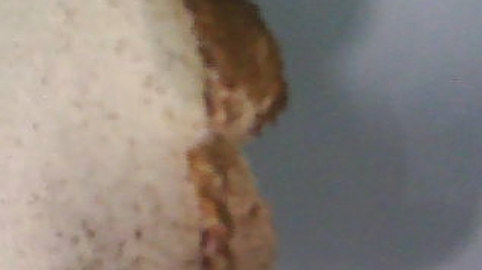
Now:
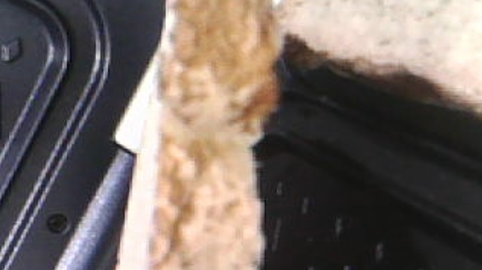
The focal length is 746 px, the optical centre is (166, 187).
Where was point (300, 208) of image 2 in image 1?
out of view
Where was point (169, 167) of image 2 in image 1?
moved
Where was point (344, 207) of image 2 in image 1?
out of view
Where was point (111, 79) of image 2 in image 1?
out of view
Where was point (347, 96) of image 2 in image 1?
out of view
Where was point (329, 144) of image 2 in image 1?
out of view
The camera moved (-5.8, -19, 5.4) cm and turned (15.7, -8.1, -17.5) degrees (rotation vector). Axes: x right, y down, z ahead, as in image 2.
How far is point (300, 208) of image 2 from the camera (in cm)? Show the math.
Same point in image 1: out of view, so can't triangulate
Depth by eye ≈ 18.9 cm
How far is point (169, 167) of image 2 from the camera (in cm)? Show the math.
Same point in image 1: it moved, so can't triangulate
Depth by eye ≈ 9.7 cm
